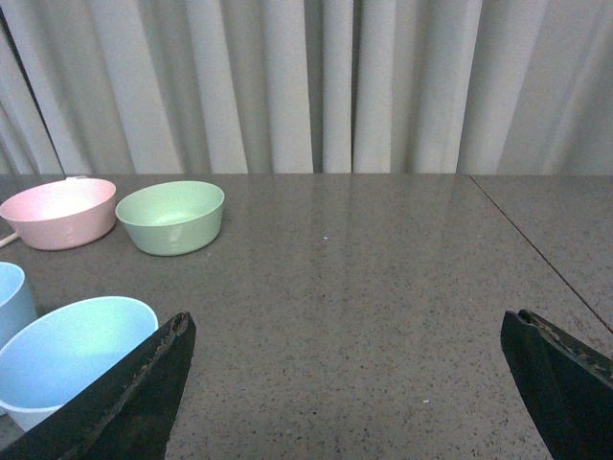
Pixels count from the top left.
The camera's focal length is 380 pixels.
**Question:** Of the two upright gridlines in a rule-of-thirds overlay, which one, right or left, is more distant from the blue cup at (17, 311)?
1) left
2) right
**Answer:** 2) right

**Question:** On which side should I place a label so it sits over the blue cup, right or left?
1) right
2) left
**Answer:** 2) left

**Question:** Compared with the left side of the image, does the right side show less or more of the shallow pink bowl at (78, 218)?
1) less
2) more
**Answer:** 1) less

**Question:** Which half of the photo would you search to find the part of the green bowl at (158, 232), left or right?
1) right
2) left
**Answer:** 2) left

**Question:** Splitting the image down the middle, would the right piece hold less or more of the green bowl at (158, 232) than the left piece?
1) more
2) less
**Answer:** 2) less

